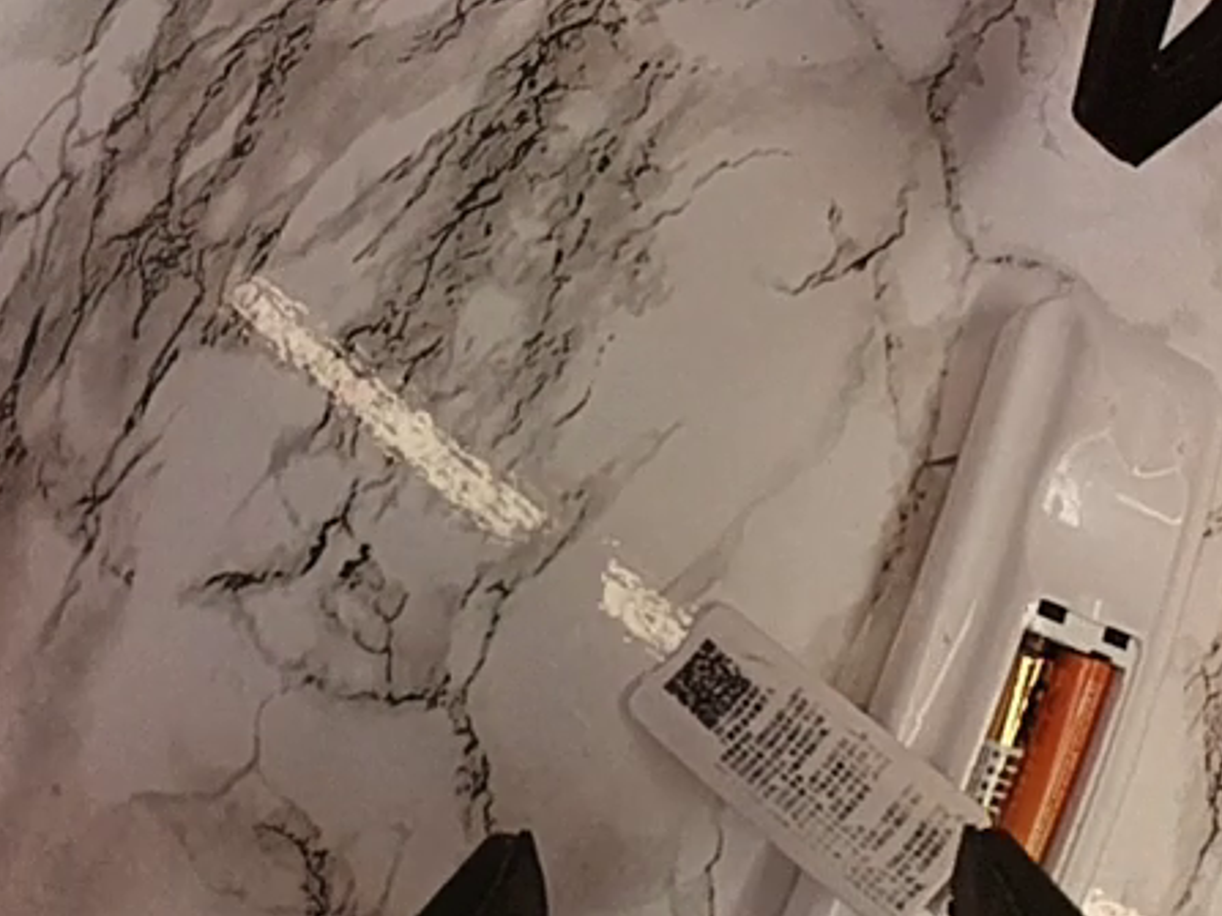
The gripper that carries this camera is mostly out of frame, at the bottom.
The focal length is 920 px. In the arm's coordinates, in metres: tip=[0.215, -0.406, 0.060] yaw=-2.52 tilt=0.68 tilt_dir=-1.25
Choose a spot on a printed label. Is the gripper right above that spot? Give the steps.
Printed label: pixel (816, 775)
Where the gripper would land: (680, 796)
Gap right in the picture ~ 0.018 m
Gap up in the picture ~ 0.005 m
Picture right, in the arm's axes = (cos(yaw), sin(yaw)) = (cos(-2.52), sin(-2.52)) = (-0.813, -0.582)
Picture up, in the arm's axes = (-sin(yaw), cos(yaw)) = (0.582, -0.813)
Move = gap right * picture right + gap up * picture up = 0.018 * (-0.813, -0.582) + 0.005 * (0.582, -0.813) = (-0.012, -0.015) m
Goal = tip + move = (0.215, -0.406) + (-0.012, -0.015) = (0.203, -0.421) m
Length of the move = sqrt((-0.012)**2 + (-0.015)**2) = 0.019 m
Lined up (within 0.02 m)? 0.019 < 0.02, so yes
